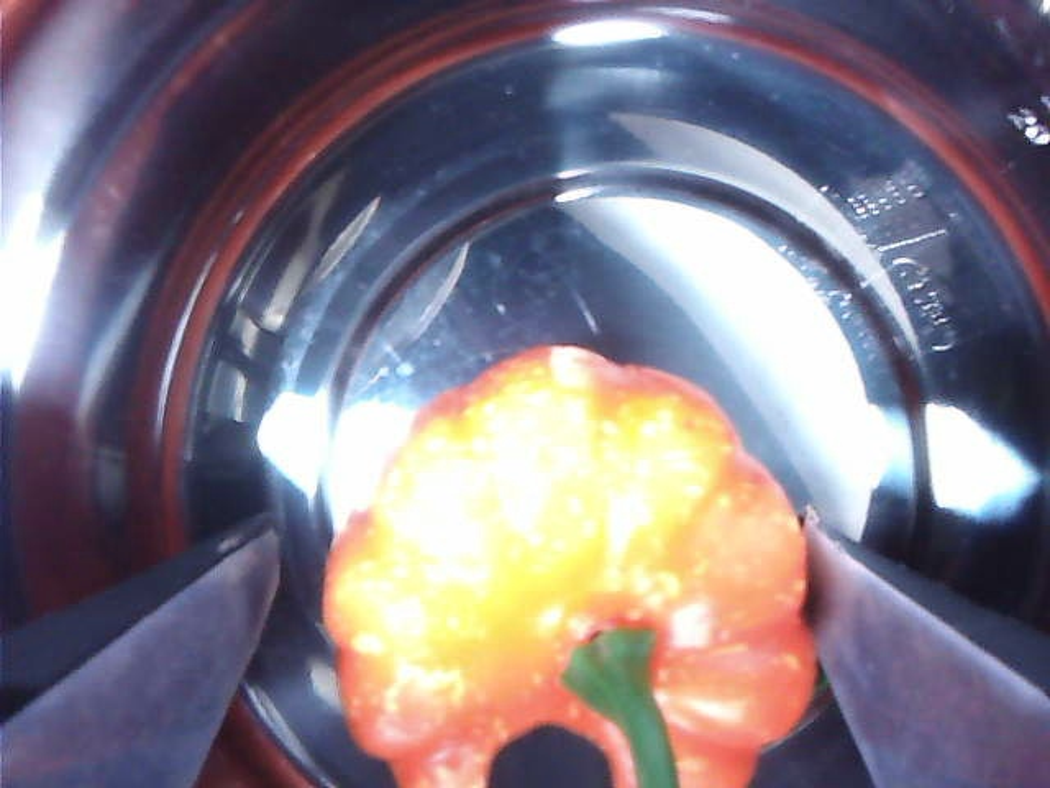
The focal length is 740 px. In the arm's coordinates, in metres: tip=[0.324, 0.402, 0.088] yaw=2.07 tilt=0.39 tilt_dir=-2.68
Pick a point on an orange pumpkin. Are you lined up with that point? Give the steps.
Orange pumpkin: at (560, 558)
Spot straight below the gripper: (537, 534)
Error right in the image ≈ 0.003 m
Error up in the image ≈ 0.003 m
Image right, in the arm's axes = (cos(yaw), sin(yaw)) = (cos(2.07), sin(2.07)) = (-0.479, 0.878)
Image up, in the arm's axes = (-sin(yaw), cos(yaw)) = (-0.878, -0.479)
Move = error right × image right + error up × image up = 0.003 × (-0.479, 0.878) + 0.003 × (-0.878, -0.479) = (-0.004, 0.001) m
New position = tip + move = (0.324, 0.402) + (-0.004, 0.001) = (0.320, 0.403) m
Length of the move = √((-0.004)² + 0.001²) = 0.004 m
Lined up (within 0.02 m)? 0.004 < 0.02, so yes
